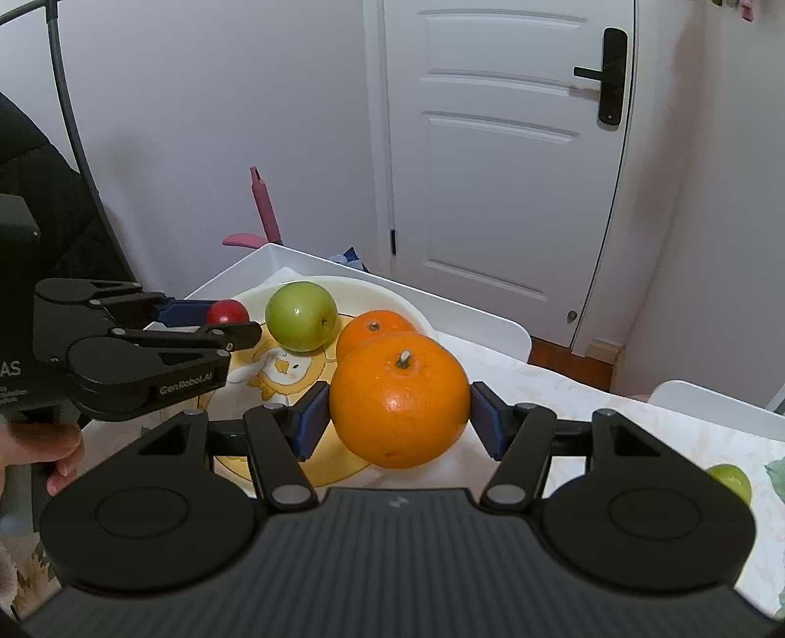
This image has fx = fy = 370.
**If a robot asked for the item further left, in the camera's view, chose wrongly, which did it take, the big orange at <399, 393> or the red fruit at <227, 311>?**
the big orange

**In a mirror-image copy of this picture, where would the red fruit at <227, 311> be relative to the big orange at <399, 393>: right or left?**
right

